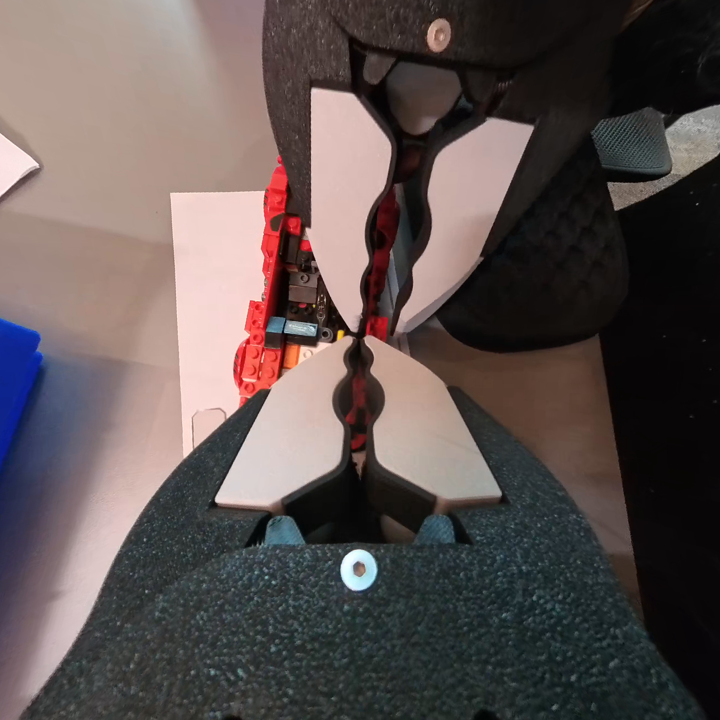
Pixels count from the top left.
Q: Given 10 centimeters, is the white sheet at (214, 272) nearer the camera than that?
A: No
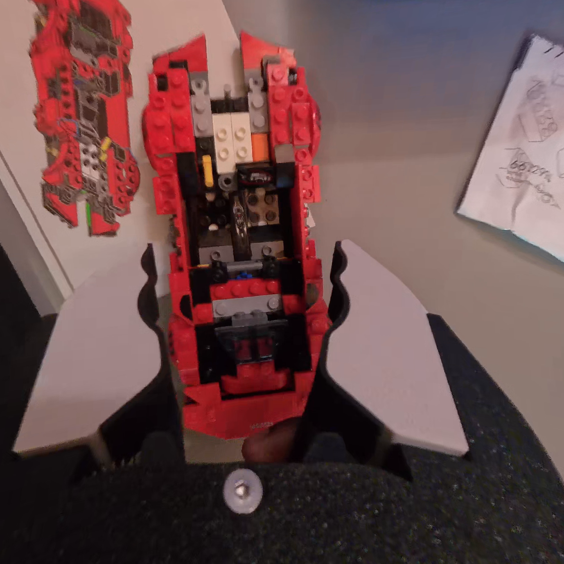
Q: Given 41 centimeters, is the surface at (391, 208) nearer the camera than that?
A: Yes
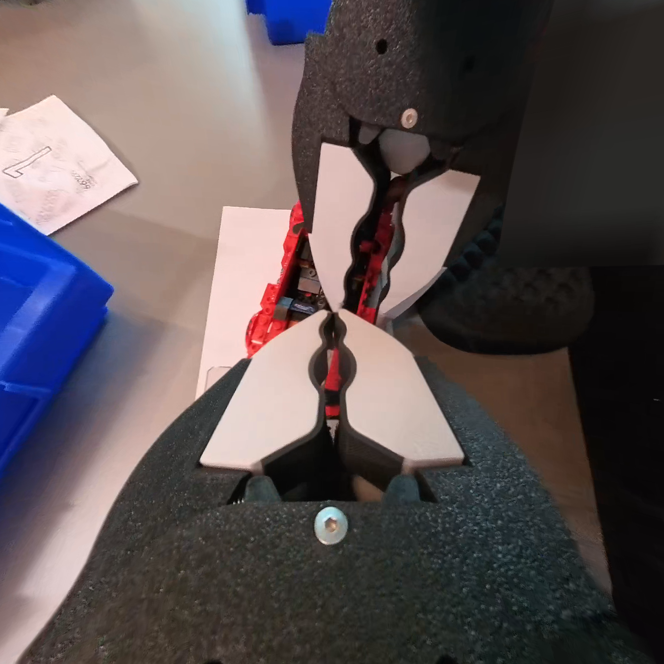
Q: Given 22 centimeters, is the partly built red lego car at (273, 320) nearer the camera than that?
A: Yes
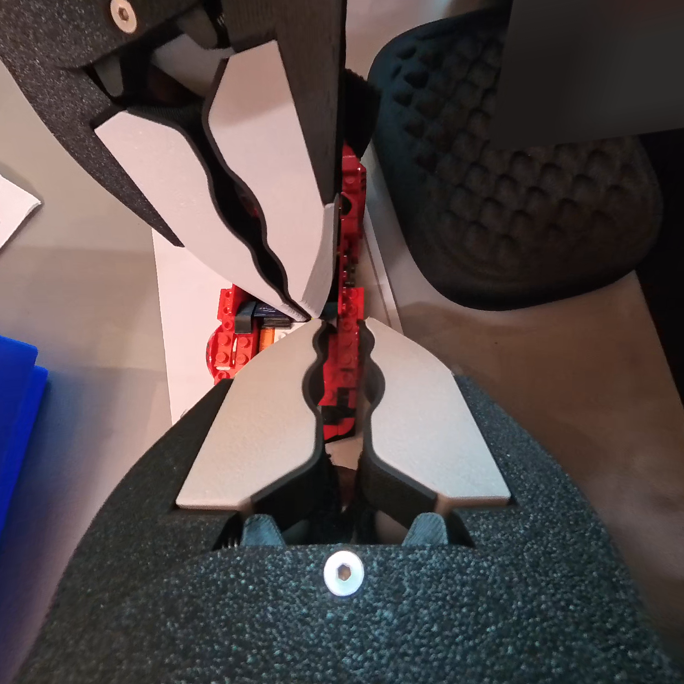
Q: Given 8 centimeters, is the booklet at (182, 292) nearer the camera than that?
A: No
